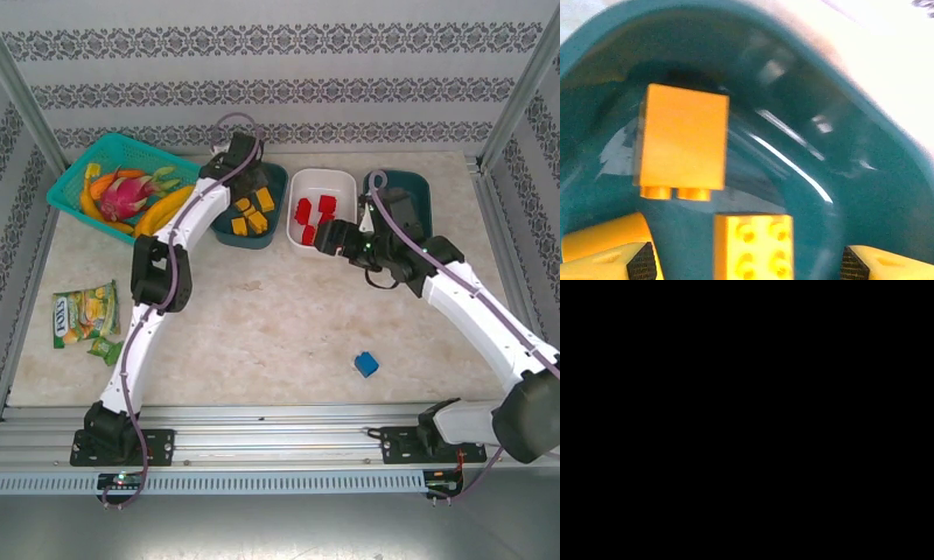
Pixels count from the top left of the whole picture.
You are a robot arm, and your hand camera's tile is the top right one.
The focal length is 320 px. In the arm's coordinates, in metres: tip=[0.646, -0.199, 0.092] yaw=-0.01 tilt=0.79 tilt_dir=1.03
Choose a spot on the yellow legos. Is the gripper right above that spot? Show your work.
Yellow legos: at (682, 144)
Going straight down, the gripper lands at: (686, 240)
Error right in the picture ~ -0.012 m
Error up in the picture ~ 0.039 m
Picture right, in the arm's axes = (cos(yaw), sin(yaw)) = (cos(-0.01), sin(-0.01)) = (1.000, -0.010)
Picture up, in the arm's axes = (-sin(yaw), cos(yaw)) = (0.010, 1.000)
Move = error right * picture right + error up * picture up = -0.012 * (1.000, -0.010) + 0.039 * (0.010, 1.000) = (-0.012, 0.039) m
New position = tip + move = (0.646, -0.199) + (-0.012, 0.039) = (0.634, -0.160) m
Distance to move = sqrt((-0.012)**2 + 0.039**2) = 0.041 m
Lined up (within 0.02 m)? 0.041 >= 0.02, so no
